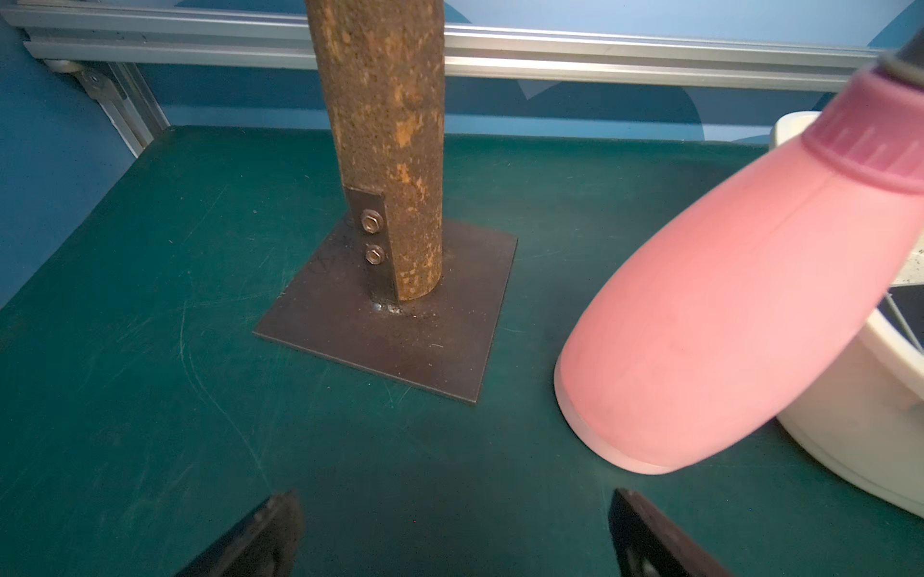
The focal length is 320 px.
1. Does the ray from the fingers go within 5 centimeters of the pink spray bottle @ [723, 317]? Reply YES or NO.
NO
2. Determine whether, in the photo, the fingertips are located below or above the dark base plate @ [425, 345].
below
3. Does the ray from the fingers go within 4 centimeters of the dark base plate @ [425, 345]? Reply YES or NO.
YES
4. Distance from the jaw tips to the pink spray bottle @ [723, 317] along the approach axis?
2.5 centimeters
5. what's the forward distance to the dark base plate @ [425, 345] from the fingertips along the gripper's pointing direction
9.8 centimeters
